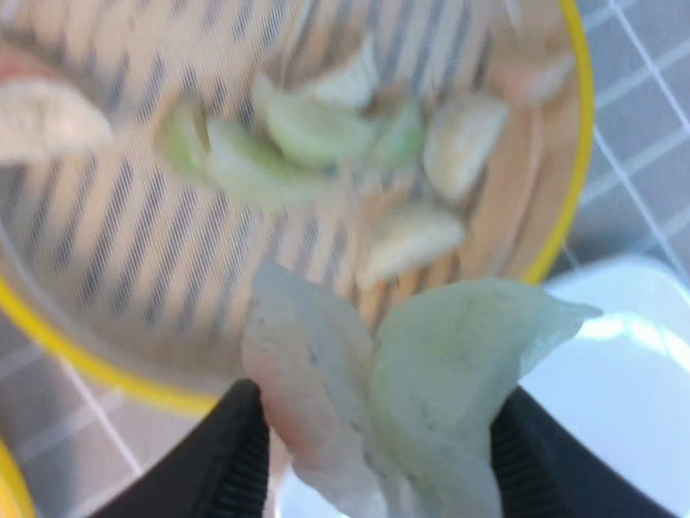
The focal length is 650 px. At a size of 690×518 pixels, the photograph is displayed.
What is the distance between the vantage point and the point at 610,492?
0.08m

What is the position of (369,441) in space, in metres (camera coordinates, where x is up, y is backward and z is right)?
(-0.029, -0.104, 0.004)

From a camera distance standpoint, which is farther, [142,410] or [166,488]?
[142,410]

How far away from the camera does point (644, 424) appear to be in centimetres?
32.2

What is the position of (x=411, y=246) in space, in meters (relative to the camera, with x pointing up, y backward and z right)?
(0.005, -0.276, 0.028)

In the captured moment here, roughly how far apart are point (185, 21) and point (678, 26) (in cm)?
26.7

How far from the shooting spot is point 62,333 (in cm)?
24.9

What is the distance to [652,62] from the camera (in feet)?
1.17

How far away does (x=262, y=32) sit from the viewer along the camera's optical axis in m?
0.30

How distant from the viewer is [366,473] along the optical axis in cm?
10.3

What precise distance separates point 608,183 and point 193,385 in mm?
235

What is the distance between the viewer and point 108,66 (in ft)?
0.93

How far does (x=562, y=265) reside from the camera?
333 millimetres

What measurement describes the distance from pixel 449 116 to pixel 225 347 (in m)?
0.14

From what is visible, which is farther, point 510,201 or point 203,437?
point 510,201

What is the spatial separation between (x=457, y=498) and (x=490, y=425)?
0.01 meters

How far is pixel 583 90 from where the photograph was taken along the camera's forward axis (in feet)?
0.89

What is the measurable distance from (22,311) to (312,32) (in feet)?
0.56

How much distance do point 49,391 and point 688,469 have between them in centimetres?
31.0

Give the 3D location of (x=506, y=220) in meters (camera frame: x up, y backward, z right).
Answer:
(0.018, -0.294, 0.074)

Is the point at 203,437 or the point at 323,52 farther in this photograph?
the point at 323,52
